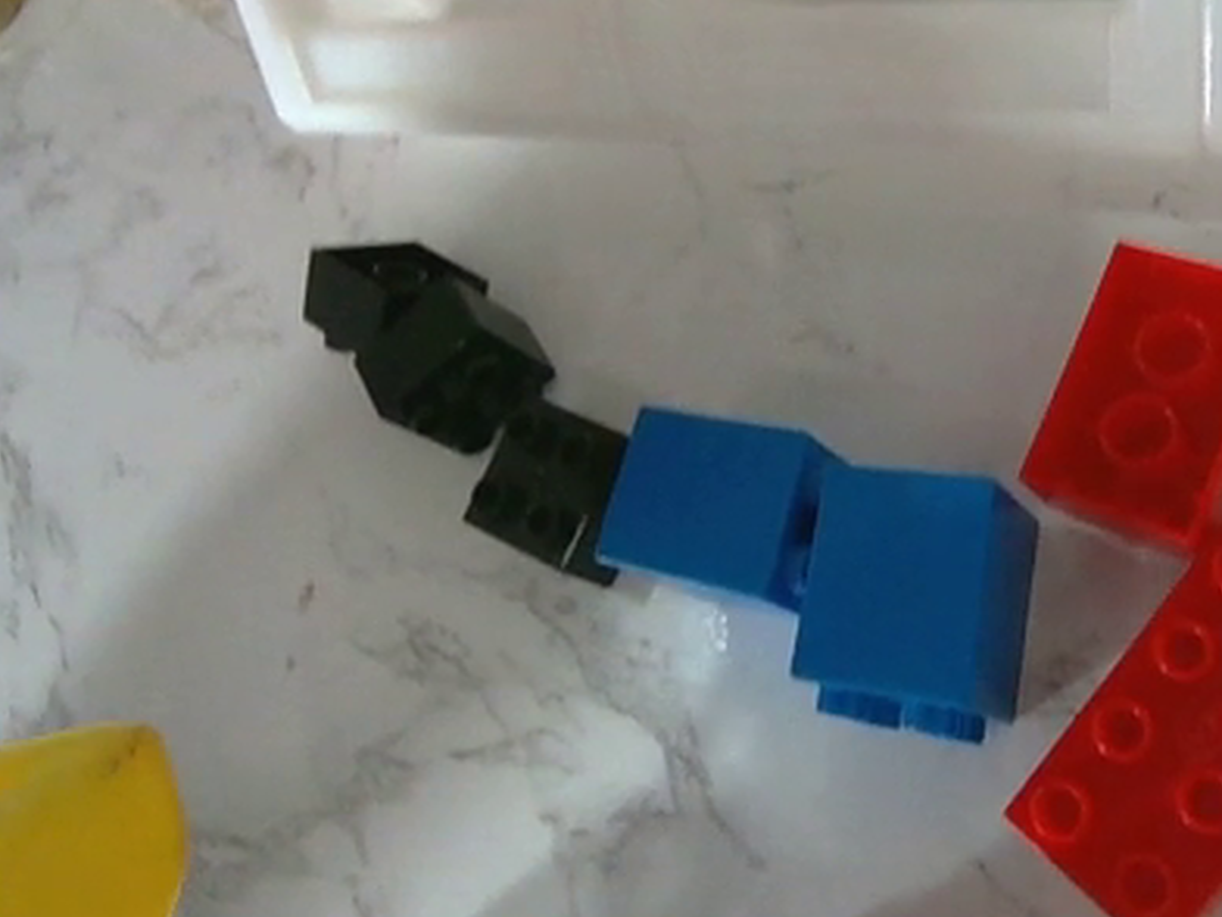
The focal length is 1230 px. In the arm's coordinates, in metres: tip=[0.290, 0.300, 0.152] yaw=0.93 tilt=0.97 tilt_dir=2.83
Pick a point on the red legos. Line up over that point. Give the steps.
Red legos: pixel (1211, 731)
Where the gripper would land: (1110, 867)
Gap right in the picture ≈ 0.017 m
Gap up in the picture ≈ 0.019 m
Picture right, in the arm's axes = (cos(yaw), sin(yaw)) = (cos(0.93), sin(0.93)) = (0.598, 0.802)
Picture up, in the arm's axes = (-sin(yaw), cos(yaw)) = (-0.802, 0.598)
Move = gap right × picture right + gap up × picture up = 0.017 × (0.598, 0.802) + 0.019 × (-0.802, 0.598) = (-0.005, 0.025) m
Target = tip + move = (0.290, 0.300) + (-0.005, 0.025) = (0.285, 0.325) m
Length of the move = √((-0.005)² + 0.025²) = 0.025 m
Lined up to begin with (within 0.02 m)? 0.025 ≥ 0.02, so no
